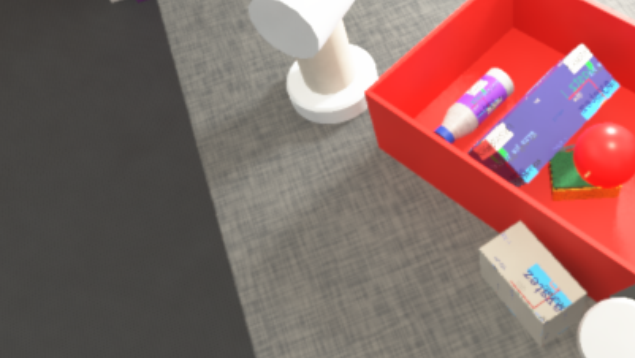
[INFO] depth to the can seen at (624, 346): 559 mm.
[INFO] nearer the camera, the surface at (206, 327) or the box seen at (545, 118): The box seen at (545, 118).
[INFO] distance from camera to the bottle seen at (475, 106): 905 mm.
